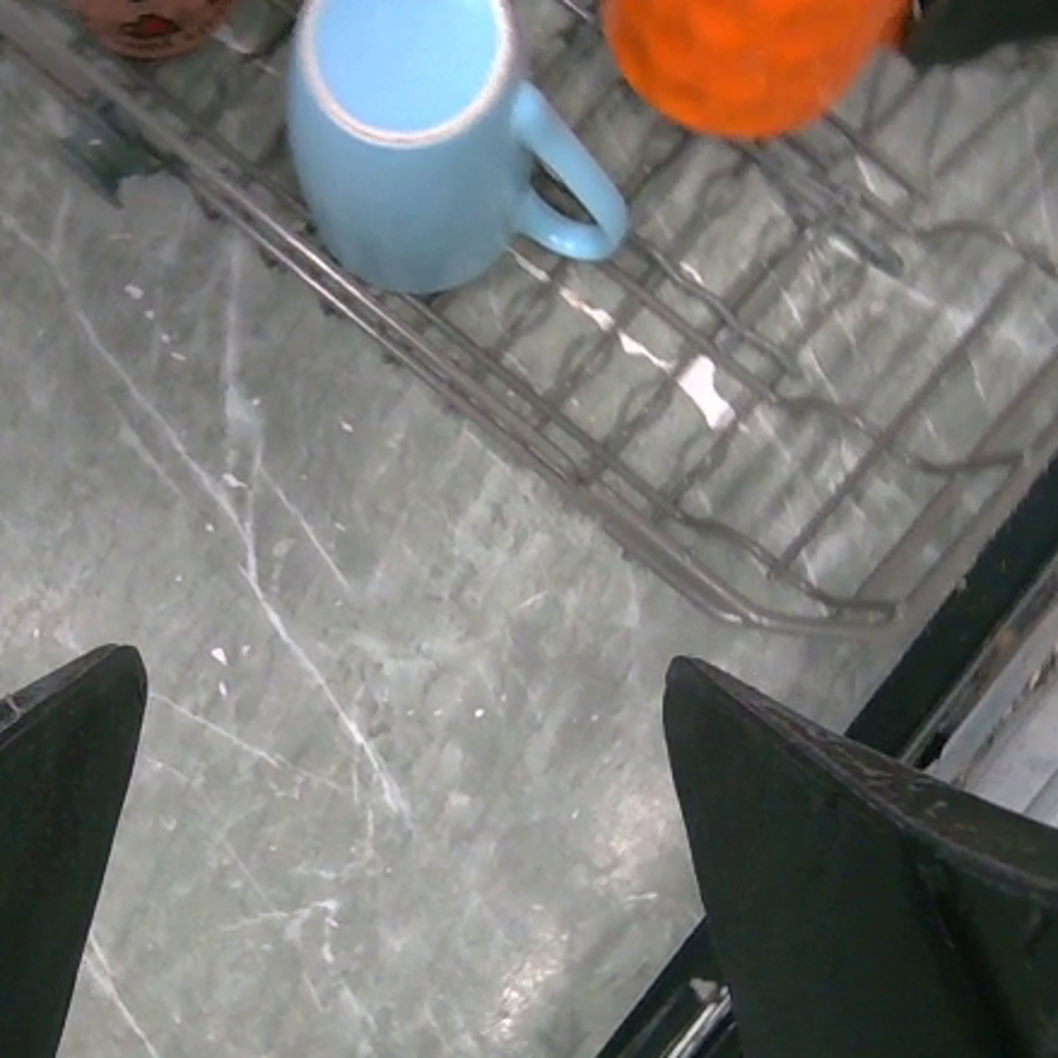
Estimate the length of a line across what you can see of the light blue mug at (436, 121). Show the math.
Physical span ≈ 7.5 cm
Edges: (293, 149), (544, 100)
Span in the image = sqrt((544 - 293)^2 + (149 - 100)^2) = 256 px
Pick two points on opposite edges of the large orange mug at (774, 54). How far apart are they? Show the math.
Physical span ≈ 7.4 cm
Edges: (615, 54), (871, 54)
Span in the image = 871 - 615 = 256 px
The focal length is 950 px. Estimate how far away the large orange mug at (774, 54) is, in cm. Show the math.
Depth = focal length * physical span / span in the image = 950 * 7.4 / 256 = 27.5 cm
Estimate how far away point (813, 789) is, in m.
0.10
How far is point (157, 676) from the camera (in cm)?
36.4
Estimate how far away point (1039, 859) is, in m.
0.08
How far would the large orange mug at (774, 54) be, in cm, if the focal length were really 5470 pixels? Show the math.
Depth = focal length * physical span / span in the image = 5470 * 7.4 / 256 = 158.1 cm
